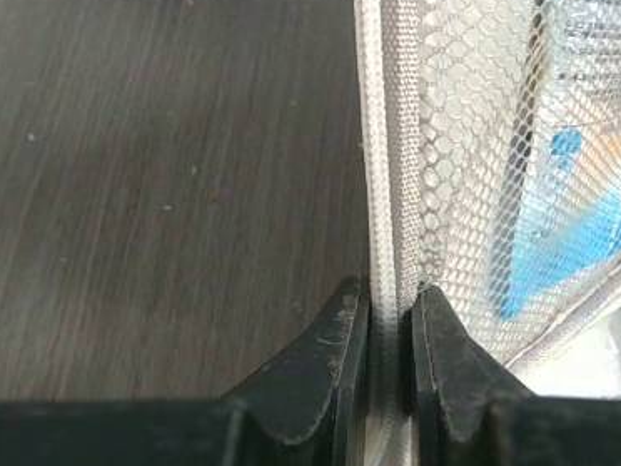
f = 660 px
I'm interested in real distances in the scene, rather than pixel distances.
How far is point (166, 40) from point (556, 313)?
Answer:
Around 8.2 in.
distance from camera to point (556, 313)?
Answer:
Around 8.4 in.
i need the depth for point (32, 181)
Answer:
Around 10.4 in.
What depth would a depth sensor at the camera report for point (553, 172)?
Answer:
Around 8.0 in.
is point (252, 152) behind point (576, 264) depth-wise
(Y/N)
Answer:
Y.
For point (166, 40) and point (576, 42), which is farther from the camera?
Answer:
Point (166, 40).
